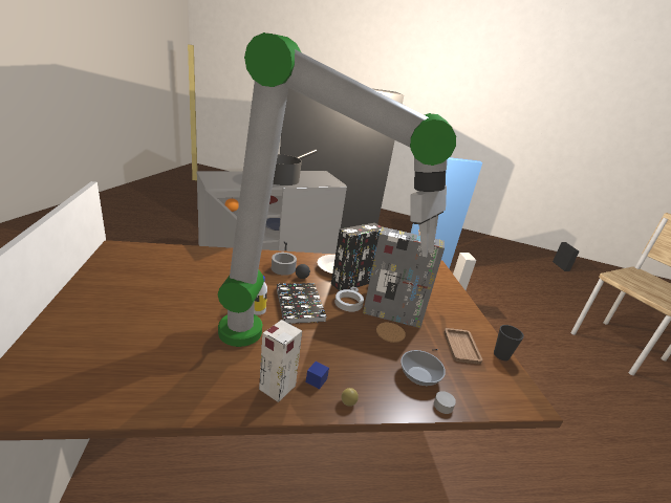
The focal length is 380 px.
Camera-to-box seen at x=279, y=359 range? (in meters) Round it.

0.89

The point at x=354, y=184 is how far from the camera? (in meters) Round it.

2.51

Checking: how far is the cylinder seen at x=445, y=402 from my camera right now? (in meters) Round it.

0.99

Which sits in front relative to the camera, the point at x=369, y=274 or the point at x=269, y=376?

point at x=269, y=376

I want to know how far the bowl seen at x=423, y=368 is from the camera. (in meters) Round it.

1.12

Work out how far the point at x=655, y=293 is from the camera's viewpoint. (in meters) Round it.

2.24

